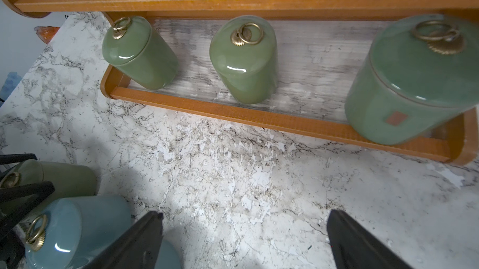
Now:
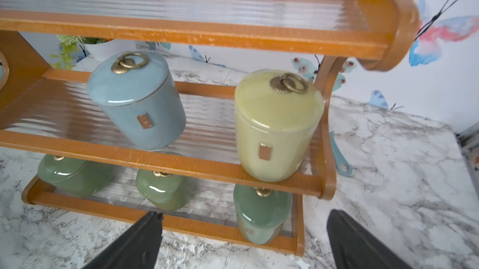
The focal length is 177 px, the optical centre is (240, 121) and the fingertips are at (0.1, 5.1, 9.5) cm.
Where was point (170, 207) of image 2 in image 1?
[250, 99]
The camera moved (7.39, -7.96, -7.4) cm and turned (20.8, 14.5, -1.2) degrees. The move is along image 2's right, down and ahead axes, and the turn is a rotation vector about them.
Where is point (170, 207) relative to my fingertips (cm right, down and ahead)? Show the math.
Match in image 1: (250, 99)
Lens distortion: small, but non-square pixels can throw off triangulation
Depth by eye ≈ 29.2 cm
Right of the camera ≈ -11.6 cm
Down from the camera ≈ 13.3 cm
From the fingertips = (right, down, depth) − fingertips = (-11.6, 13.3, 29.2) − (0.1, 5.1, 9.5) = (-11.7, 8.2, 19.7) cm
Is that point where the fingertips would close? no
